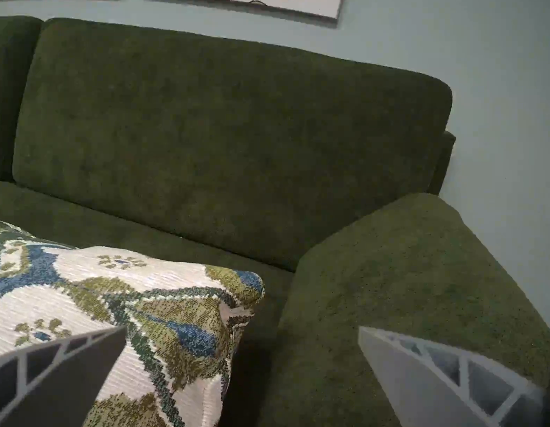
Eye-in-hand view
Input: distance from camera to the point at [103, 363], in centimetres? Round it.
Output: approximately 9 cm
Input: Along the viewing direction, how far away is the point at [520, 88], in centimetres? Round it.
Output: approximately 91 cm
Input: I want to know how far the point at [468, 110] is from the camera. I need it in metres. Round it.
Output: approximately 0.96 m
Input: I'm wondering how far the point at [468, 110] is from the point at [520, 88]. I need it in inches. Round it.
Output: approximately 6 in
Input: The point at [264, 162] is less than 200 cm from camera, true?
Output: yes
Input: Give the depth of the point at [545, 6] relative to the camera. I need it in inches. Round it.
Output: approximately 32 in
